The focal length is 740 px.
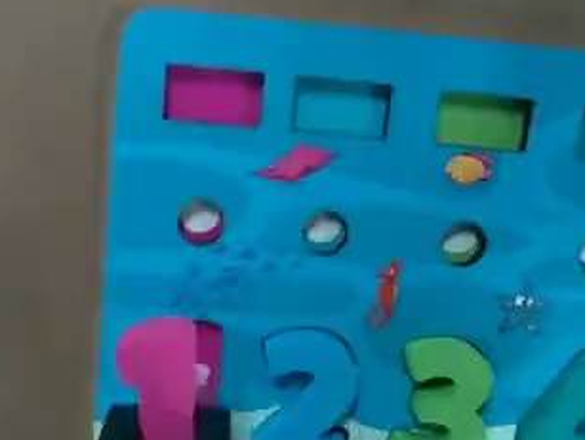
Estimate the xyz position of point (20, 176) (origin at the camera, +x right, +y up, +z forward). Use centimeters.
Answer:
(-7.1, 1.1, 18.6)

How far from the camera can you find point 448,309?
20.2cm

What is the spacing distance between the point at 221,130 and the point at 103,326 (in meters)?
0.060

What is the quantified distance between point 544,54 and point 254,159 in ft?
0.254

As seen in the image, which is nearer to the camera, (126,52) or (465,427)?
(126,52)

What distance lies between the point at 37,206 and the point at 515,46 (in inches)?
5.06

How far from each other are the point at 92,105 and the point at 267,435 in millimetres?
99

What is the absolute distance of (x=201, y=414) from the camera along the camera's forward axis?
142mm

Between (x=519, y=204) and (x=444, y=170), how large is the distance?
0.87 inches

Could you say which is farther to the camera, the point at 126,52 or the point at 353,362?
the point at 353,362

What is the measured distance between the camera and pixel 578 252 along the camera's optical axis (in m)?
0.205

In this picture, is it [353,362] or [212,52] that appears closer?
[212,52]

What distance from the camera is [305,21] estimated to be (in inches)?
7.16

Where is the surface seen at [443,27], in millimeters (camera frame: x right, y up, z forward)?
(38, 49, 193)

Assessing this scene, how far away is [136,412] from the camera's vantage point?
0.142 metres

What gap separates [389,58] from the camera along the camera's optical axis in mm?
187

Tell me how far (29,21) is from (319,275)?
0.098 metres

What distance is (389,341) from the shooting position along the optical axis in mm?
201

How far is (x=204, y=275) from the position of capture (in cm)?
19.1

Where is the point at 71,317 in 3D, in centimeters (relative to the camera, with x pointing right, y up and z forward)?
(-6.0, -2.6, 19.5)

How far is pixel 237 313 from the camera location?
0.635 feet
